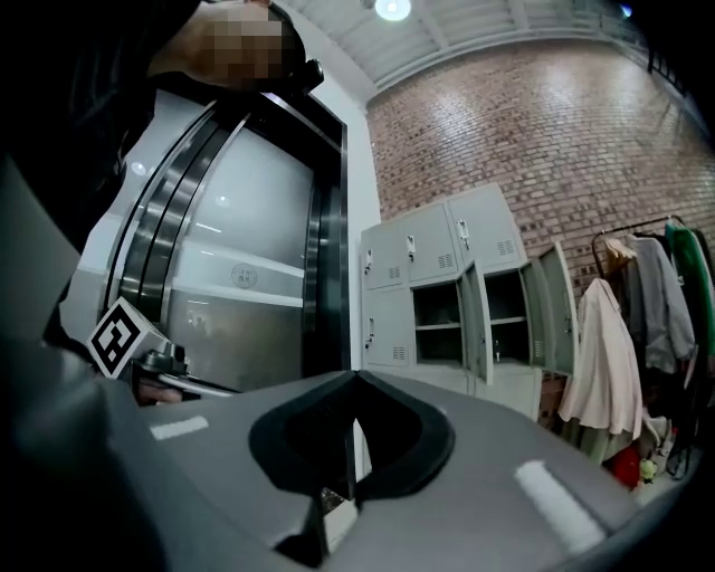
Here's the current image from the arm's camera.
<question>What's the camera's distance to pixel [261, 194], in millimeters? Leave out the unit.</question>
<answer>899</answer>
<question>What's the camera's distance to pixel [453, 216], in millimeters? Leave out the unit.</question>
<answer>798</answer>
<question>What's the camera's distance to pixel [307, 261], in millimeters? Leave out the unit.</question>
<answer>1089</answer>
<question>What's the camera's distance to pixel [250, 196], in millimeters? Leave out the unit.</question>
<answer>841</answer>
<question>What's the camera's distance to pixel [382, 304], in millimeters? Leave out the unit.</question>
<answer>971</answer>
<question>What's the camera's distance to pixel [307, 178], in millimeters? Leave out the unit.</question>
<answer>1223</answer>
